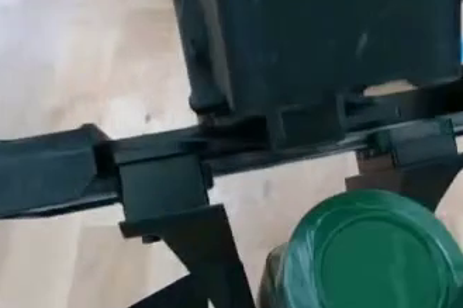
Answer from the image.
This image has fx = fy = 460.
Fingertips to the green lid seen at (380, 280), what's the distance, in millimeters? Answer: About 14 mm.
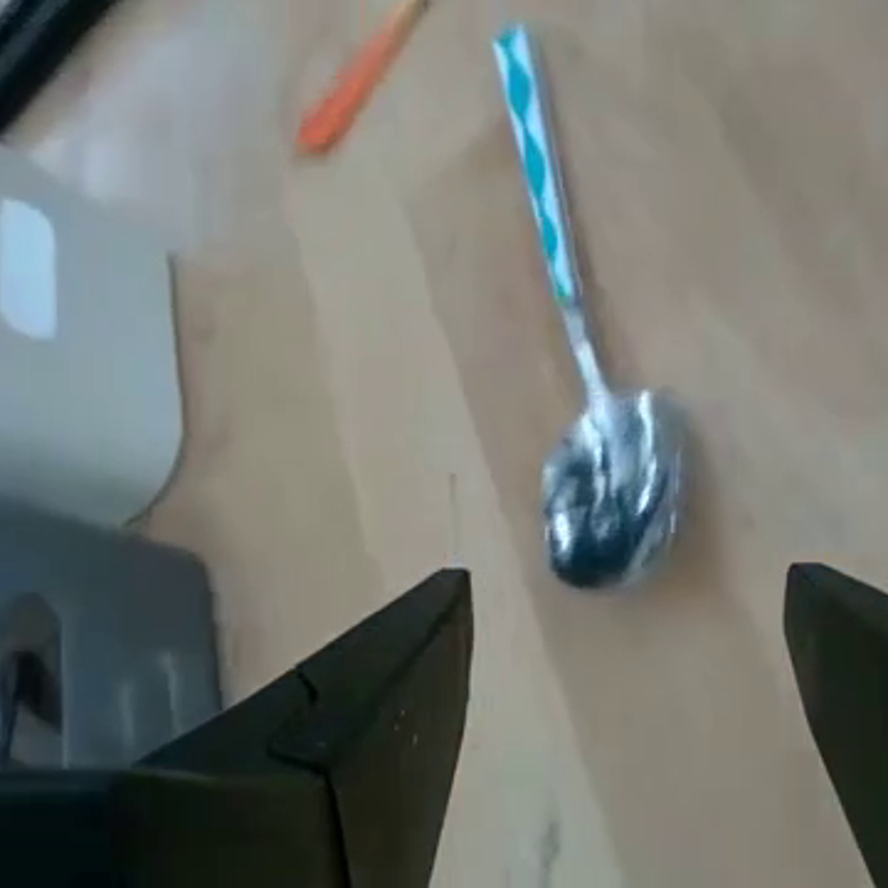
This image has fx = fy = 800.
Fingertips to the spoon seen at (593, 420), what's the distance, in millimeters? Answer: About 77 mm.
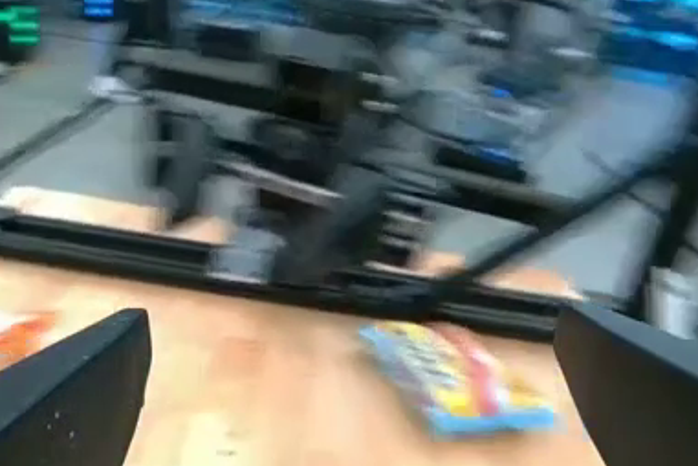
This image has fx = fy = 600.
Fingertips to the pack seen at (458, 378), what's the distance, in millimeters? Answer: About 407 mm.
